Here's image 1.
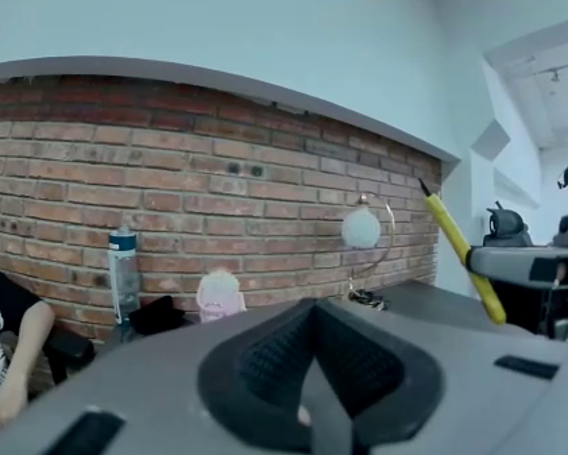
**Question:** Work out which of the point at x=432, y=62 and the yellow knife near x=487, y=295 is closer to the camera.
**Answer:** yellow knife near x=487, y=295

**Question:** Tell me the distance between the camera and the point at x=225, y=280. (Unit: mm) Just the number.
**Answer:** 497

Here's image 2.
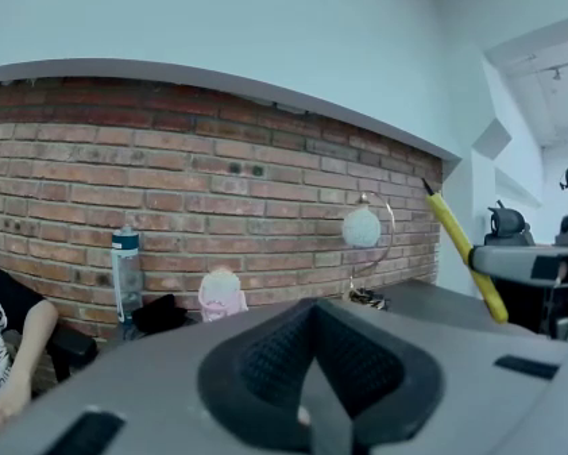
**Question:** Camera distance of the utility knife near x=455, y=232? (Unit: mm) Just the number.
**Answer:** 153

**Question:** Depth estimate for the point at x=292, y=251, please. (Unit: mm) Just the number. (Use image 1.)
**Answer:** 690

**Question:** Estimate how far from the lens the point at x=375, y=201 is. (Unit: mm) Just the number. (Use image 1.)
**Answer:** 795

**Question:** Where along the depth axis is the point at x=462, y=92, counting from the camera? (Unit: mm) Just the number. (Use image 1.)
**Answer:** 732

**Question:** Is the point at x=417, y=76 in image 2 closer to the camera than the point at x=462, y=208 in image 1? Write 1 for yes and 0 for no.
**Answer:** 1

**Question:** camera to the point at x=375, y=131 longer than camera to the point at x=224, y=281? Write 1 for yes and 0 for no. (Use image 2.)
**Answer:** 1

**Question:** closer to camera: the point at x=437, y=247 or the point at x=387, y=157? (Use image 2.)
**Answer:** point at x=387, y=157

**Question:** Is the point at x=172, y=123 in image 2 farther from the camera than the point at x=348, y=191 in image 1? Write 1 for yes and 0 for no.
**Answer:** 0

